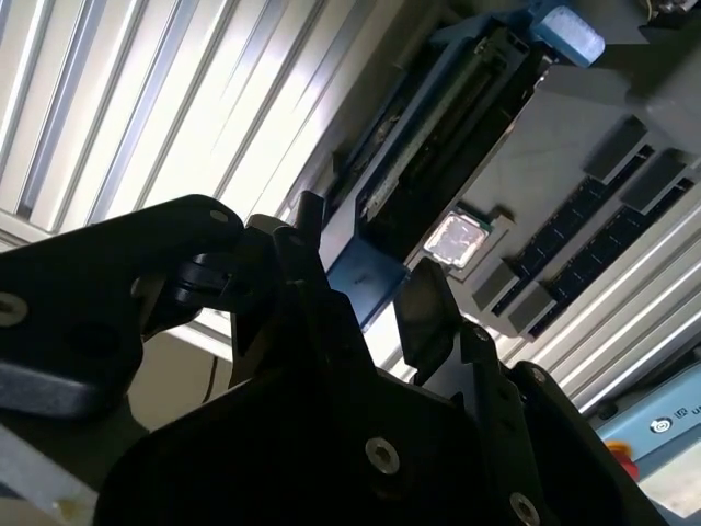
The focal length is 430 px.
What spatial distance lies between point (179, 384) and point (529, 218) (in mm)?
296

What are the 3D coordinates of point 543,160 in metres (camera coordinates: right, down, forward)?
(0.121, -0.064, 0.269)

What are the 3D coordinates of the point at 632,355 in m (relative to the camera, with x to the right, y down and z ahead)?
(0.235, 0.077, 0.356)

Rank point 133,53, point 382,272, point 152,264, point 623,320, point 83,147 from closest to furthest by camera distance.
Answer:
point 152,264, point 382,272, point 133,53, point 83,147, point 623,320

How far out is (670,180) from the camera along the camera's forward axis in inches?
10.12

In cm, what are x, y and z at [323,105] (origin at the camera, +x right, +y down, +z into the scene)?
(-1.5, -9.3, 25.6)

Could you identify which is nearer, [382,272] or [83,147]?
[382,272]

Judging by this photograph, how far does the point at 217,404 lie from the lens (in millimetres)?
69

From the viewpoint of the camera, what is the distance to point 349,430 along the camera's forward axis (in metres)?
0.07

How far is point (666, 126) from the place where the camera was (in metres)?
0.13

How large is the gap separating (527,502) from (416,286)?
0.270 feet

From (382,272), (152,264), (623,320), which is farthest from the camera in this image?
(623,320)

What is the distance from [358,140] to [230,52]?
87mm

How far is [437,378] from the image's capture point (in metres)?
0.11

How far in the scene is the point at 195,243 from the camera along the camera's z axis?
95mm

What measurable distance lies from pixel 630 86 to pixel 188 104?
0.723 feet

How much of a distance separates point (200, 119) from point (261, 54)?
0.05 metres

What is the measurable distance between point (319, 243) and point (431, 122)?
4.8cm

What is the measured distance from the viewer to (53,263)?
7.3 centimetres

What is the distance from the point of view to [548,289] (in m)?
0.30

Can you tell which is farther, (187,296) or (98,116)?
(98,116)

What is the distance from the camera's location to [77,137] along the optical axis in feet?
0.85

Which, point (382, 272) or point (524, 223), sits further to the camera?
point (524, 223)
